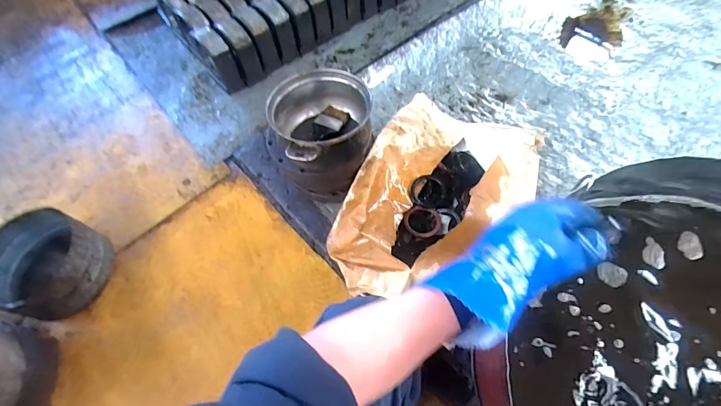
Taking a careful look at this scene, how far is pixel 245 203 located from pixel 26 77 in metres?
1.060

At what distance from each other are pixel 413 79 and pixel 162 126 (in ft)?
2.646

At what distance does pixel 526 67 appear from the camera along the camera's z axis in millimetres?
1183

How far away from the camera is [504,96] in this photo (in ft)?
3.809

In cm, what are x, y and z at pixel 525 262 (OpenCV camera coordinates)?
(14.7, 5.3, 33.8)

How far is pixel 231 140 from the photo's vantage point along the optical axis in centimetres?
114.8

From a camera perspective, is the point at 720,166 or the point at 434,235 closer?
the point at 720,166

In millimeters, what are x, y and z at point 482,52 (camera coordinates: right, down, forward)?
(400, -494, 1239)

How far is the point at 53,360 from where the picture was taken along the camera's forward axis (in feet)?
3.138

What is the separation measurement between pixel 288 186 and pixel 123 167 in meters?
0.529

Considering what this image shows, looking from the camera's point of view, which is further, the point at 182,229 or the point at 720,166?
the point at 182,229

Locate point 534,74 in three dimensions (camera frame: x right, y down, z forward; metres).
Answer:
(0.537, -0.397, 1.165)

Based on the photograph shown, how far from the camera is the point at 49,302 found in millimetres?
877

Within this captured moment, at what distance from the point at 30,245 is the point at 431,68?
1233 millimetres

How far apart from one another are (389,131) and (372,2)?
0.683m

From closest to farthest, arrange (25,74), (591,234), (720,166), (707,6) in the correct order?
(591,234)
(720,166)
(707,6)
(25,74)

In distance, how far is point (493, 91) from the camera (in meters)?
1.173

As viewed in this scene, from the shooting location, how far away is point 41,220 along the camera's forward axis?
3.195 feet

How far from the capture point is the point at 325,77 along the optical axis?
0.847 m

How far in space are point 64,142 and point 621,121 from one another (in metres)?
1.674

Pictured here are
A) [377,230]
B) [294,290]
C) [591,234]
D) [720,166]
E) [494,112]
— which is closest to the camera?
[591,234]

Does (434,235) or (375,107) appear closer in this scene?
(434,235)

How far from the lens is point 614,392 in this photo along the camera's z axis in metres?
0.493
